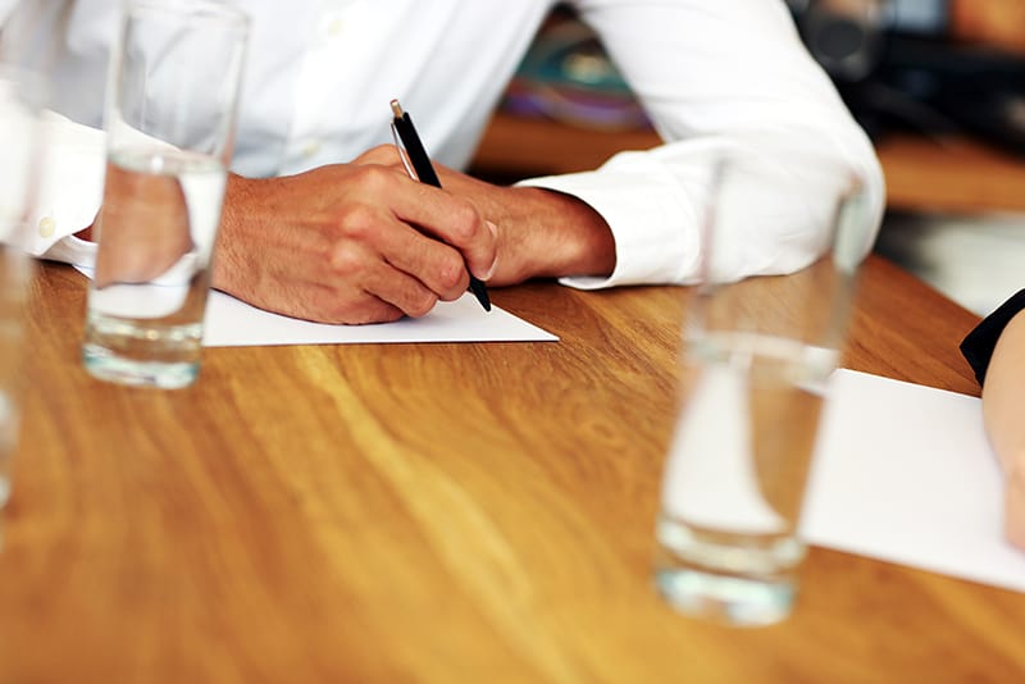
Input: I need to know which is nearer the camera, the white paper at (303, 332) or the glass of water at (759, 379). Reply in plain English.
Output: The closer one is the glass of water.
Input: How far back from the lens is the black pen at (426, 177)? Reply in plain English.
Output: 1170mm.
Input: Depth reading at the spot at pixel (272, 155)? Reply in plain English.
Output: I'd say 1469mm.
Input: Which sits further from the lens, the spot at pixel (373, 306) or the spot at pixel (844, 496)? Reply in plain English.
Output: The spot at pixel (373, 306) is the farther one.
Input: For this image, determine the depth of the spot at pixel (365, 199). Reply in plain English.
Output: That's 1124mm.
